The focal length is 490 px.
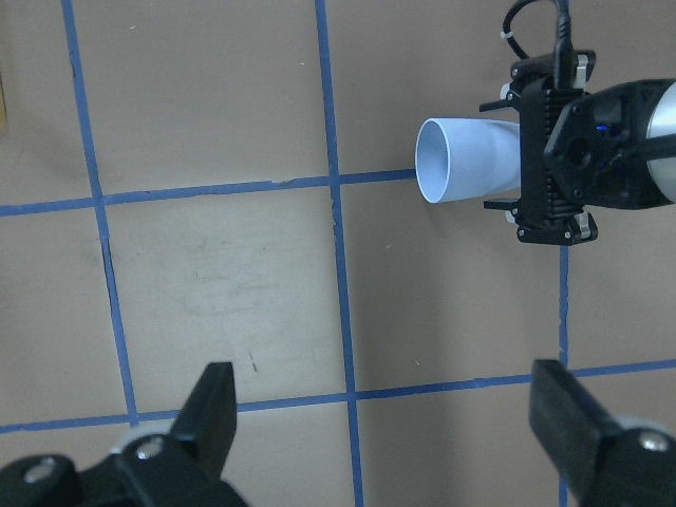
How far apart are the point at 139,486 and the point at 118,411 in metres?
0.508

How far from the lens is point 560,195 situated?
33.1 centimetres

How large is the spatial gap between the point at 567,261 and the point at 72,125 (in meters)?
0.521

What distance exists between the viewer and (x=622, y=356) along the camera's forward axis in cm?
54.9

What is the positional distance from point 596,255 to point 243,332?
0.384 meters

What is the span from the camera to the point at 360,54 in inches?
18.87

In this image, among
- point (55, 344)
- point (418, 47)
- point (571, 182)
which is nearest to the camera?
point (571, 182)

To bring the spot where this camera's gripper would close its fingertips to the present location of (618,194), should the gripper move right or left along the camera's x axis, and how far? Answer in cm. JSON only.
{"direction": "right", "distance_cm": 14.7}

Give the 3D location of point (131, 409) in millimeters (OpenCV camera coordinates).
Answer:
(-232, 170, 532)

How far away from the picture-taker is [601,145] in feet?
0.944

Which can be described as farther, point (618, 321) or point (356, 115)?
point (618, 321)

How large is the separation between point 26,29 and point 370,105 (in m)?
0.330

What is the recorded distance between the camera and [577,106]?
0.298 meters

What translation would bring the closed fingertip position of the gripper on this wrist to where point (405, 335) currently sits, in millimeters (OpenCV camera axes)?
(51, 51, 373)

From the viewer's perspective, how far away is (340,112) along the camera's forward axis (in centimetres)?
48.8

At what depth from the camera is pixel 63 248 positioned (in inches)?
19.62

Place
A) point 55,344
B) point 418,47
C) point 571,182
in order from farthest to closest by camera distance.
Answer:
point 55,344, point 418,47, point 571,182

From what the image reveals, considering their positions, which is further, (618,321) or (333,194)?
(618,321)

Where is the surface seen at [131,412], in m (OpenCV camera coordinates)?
(-0.232, 0.174, 0.533)

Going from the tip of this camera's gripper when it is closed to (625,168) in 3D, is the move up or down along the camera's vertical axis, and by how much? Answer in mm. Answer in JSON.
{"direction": "up", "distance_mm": 86}

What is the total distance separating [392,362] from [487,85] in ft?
0.995

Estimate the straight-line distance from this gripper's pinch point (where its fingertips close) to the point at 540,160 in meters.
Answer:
0.239

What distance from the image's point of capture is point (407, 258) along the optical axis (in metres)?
0.517

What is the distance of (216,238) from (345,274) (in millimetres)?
138

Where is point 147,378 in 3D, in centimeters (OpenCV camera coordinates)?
(-21.2, 13.6, 52.7)

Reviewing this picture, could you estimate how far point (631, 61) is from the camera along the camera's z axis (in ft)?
1.620

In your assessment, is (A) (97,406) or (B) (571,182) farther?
(A) (97,406)
